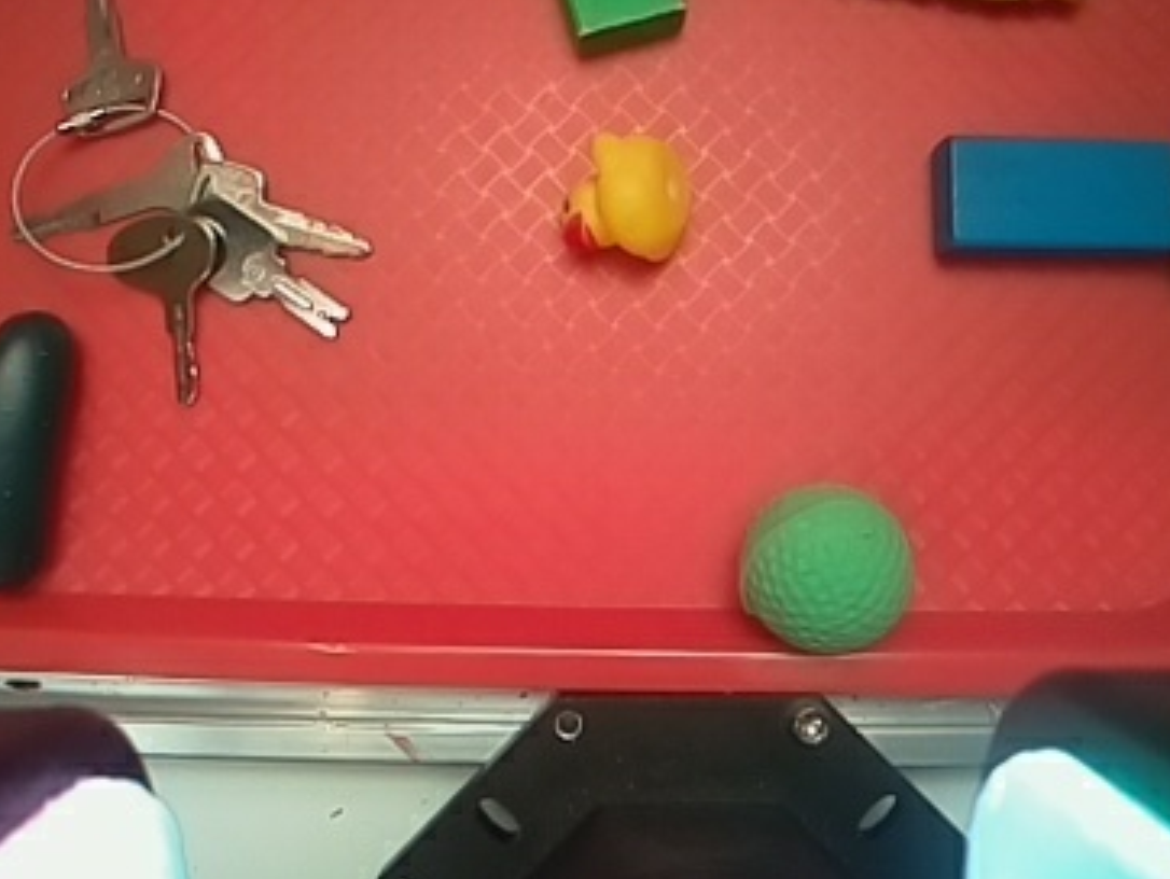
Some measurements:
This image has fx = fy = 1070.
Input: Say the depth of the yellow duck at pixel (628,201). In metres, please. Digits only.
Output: 0.267
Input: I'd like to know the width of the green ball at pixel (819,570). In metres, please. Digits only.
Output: 0.042
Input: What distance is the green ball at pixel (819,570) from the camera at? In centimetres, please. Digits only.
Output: 25.8
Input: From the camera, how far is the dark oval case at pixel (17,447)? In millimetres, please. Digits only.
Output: 272
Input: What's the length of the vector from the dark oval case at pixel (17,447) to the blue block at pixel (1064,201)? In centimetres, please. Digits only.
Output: 28.0
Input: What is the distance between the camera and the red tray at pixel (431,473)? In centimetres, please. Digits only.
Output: 29.0
